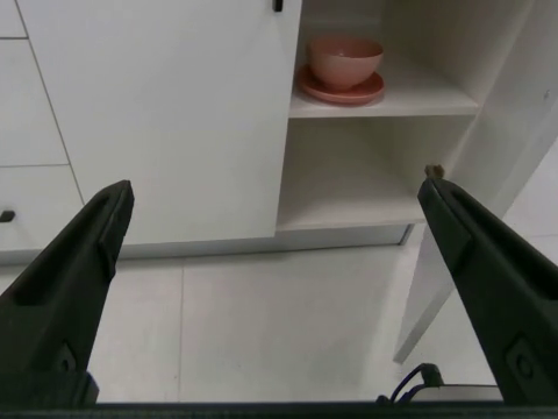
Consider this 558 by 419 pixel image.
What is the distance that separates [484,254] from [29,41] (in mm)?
626

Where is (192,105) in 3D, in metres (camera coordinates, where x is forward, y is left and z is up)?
(0.611, 0.140, 0.168)

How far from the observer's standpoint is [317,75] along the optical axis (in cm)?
71.6

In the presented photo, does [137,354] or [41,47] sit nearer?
[41,47]

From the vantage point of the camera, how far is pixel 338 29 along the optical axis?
3.433ft

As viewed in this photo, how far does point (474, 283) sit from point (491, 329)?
0.041ft

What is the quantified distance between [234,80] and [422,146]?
0.510 metres

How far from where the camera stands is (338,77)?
702mm

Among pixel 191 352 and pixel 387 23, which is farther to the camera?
pixel 387 23

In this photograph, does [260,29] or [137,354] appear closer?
[260,29]

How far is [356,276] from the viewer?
0.911 m

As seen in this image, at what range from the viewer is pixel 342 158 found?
1.022 metres

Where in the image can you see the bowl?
[345, 57]

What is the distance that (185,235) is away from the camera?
0.789m

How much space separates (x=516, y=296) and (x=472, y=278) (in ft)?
0.058

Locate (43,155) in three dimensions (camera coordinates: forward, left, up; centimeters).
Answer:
(62.3, 40.0, 9.2)

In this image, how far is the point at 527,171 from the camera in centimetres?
65.8

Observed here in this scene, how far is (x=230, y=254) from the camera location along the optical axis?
3.011 ft
